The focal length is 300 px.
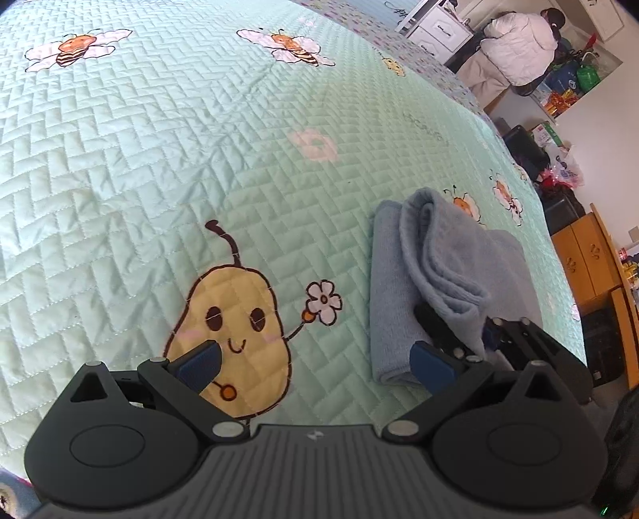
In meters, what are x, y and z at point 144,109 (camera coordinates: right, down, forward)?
(-0.149, -0.140, 0.200)

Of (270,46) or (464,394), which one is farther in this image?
(270,46)

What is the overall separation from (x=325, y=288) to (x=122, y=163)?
17.7 cm

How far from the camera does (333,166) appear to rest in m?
0.28

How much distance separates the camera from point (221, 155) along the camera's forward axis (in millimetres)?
219

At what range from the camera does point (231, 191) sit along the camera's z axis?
209 mm

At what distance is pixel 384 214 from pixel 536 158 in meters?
1.92

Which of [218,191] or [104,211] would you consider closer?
[104,211]

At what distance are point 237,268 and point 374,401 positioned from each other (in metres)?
0.13

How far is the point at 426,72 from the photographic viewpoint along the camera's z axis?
843 millimetres

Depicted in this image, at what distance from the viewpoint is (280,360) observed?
17.2 cm

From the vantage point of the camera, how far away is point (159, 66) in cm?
23.2

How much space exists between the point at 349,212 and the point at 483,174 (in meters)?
0.49

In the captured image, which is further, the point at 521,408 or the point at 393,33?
the point at 393,33

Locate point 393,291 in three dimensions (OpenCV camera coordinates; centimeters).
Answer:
(5.7, 1.6, 21.1)

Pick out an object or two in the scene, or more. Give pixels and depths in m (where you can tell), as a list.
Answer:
- pear cartoon (231, 343): 0.162 m
- blue garment (435, 279): 0.194 m
- white jacket (519, 44)
- green quilt (160, 159): 0.190 m

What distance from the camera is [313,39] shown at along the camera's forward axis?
462 mm

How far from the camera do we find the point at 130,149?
0.18 metres
